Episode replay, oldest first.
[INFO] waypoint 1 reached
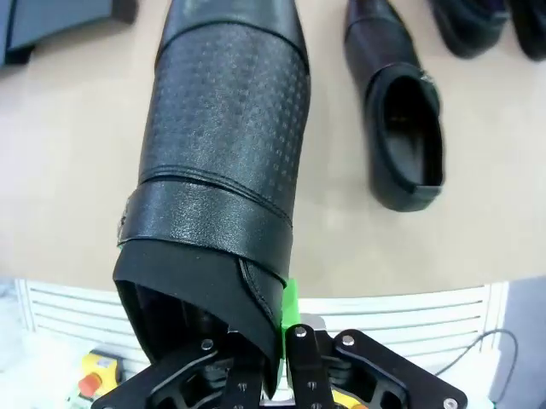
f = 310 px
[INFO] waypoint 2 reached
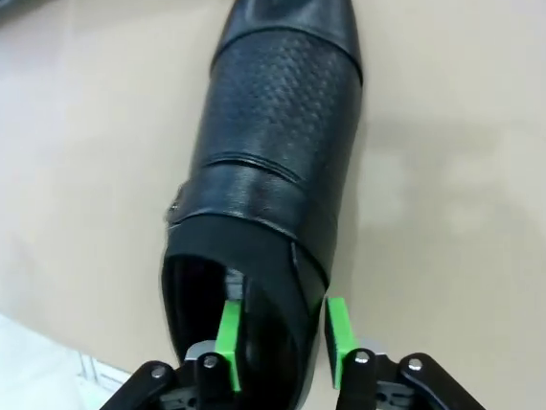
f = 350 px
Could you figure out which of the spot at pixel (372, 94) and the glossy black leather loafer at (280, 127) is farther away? the spot at pixel (372, 94)
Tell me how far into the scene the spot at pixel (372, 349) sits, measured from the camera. ~10.6 cm
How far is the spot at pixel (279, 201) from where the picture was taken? ~13.3 cm
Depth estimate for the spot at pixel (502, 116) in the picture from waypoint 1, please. ~31.1 cm
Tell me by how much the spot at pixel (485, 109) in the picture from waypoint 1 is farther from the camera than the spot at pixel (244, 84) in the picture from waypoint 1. ~20.8 cm
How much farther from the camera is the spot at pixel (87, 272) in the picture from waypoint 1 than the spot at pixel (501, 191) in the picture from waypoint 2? 20.1 cm
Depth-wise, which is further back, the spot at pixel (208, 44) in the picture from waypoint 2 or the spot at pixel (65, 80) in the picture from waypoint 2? the spot at pixel (65, 80) in the picture from waypoint 2
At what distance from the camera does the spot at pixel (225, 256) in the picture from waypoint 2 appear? ~11.9 cm
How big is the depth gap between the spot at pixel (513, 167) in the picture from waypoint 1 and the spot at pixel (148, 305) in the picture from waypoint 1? ~19.7 cm
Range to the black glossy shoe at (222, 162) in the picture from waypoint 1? ~9.9 cm
